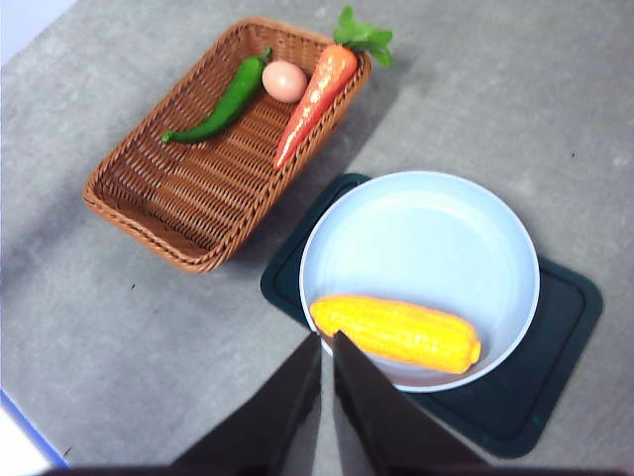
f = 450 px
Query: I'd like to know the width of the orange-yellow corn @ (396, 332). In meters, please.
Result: 0.046m
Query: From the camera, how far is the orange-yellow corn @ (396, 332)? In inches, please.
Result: 13.5in
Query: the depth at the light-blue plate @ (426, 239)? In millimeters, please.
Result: 419mm
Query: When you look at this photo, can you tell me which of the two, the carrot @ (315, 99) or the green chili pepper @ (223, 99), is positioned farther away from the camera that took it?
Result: the green chili pepper
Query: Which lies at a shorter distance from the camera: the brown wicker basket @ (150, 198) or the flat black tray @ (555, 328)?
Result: the flat black tray
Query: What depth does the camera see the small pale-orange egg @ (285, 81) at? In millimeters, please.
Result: 498mm
